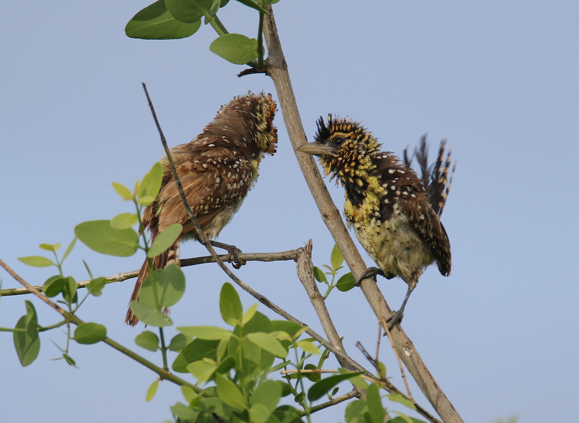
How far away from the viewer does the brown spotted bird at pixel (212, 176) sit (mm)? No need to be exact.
465 millimeters

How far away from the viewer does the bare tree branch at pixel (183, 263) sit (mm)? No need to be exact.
423 millimeters

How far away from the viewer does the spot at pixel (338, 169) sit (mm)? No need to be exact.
410 millimeters

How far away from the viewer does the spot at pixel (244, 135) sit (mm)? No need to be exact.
520 millimeters

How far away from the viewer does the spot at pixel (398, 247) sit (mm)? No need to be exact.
406 millimeters

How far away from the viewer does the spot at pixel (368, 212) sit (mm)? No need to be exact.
407 millimeters

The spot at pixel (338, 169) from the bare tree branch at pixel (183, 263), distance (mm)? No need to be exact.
109 millimeters

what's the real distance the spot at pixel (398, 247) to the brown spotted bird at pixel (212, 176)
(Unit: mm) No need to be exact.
135 millimeters

